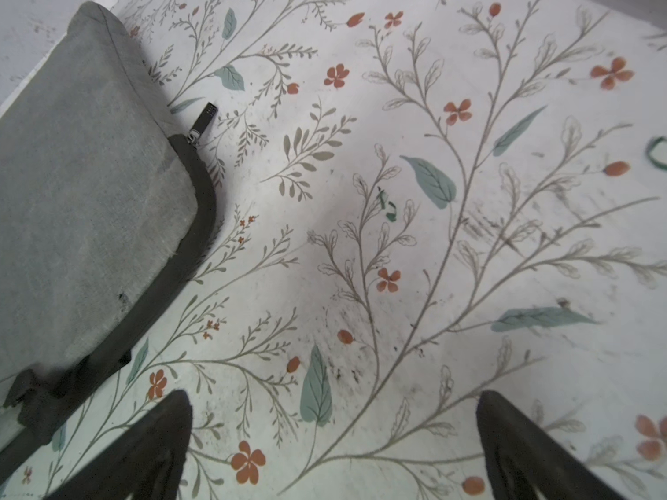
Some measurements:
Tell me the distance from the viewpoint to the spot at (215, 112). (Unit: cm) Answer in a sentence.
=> Seen from the camera, the spot at (215, 112) lies at a depth of 22.1 cm.
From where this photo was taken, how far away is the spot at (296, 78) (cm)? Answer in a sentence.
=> The z-distance from the camera to the spot at (296, 78) is 19.8 cm.
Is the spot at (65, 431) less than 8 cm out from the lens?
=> Nope.
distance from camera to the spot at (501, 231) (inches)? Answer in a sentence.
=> The spot at (501, 231) has a depth from the camera of 5.1 in.
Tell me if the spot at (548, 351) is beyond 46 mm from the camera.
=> Yep.
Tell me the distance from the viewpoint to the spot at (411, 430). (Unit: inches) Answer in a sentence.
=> In camera coordinates, the spot at (411, 430) has a depth of 4.9 in.
